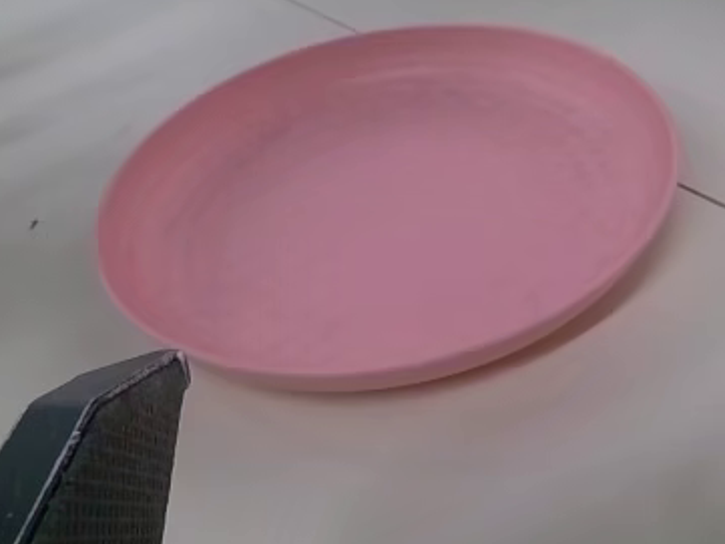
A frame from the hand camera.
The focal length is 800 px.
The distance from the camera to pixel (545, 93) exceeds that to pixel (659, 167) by 6.0 cm.
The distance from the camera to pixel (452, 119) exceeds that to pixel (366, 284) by 6.3 cm.
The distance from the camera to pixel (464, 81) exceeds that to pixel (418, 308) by 9.2 cm.
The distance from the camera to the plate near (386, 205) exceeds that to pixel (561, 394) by 7.5 cm.
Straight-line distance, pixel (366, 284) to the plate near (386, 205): 4.3 cm.
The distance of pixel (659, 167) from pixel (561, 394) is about 9.0 cm.
